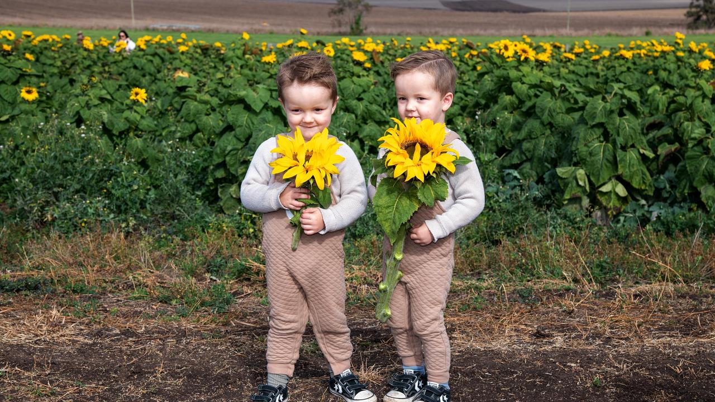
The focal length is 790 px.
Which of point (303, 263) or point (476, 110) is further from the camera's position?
point (476, 110)

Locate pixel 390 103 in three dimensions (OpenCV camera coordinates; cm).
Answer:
(33, -98, 789)

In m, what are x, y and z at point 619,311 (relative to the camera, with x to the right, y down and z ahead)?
(1.49, 0.63, 4.50)

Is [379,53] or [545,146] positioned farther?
[379,53]

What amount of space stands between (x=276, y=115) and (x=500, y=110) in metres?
2.06

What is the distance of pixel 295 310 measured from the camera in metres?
3.38

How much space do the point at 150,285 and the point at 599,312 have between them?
8.81ft

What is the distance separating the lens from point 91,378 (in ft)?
12.1

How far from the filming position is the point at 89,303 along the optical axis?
4566mm

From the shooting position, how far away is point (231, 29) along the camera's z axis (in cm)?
4522

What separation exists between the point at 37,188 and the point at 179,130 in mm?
1289

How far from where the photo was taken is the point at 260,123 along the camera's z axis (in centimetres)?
598

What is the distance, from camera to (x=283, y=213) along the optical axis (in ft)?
10.7

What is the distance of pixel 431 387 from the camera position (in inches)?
132

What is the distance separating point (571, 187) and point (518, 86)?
1.36m

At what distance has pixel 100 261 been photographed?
520 centimetres

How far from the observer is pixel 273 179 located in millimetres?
3316

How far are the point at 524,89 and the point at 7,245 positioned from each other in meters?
4.32

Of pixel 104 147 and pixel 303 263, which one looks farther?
pixel 104 147

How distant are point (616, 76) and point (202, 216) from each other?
7.04 metres

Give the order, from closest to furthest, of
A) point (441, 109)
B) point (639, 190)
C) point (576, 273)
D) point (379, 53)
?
point (441, 109), point (576, 273), point (639, 190), point (379, 53)

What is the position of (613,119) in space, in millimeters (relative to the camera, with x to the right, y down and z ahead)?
(1906, -606, 5898)

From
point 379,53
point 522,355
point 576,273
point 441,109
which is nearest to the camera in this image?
point 441,109
